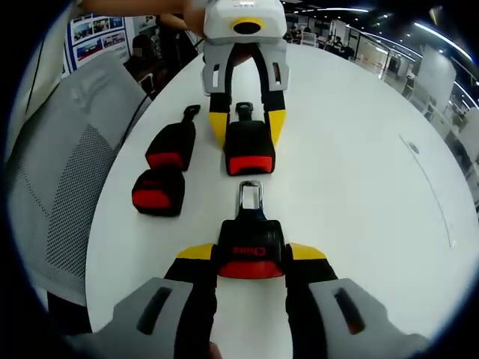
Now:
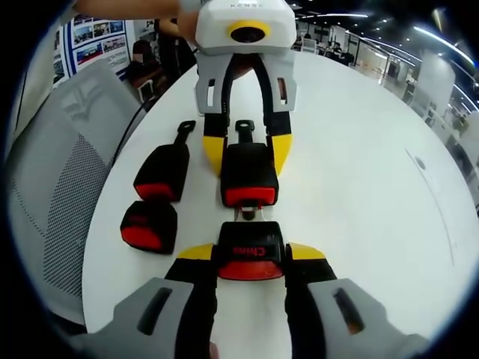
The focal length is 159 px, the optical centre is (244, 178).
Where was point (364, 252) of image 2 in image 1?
[361, 221]
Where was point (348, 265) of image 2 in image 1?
[346, 231]
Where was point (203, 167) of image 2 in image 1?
[208, 142]
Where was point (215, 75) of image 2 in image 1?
[220, 61]
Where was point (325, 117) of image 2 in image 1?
[322, 103]
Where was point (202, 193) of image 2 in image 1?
[208, 164]
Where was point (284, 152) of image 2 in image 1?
[280, 125]
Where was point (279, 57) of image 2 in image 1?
[273, 46]
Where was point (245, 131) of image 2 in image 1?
[245, 111]
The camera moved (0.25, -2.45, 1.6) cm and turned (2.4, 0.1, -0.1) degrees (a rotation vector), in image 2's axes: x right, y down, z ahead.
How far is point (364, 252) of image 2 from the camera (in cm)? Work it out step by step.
Match in image 1: (361, 221)
Lens distortion: too large to triangulate
Estimated depth ~ 11.6 cm
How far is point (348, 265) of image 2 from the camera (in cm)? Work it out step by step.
Match in image 1: (346, 231)
Lens distortion: too large to triangulate
Estimated depth ~ 11.1 cm
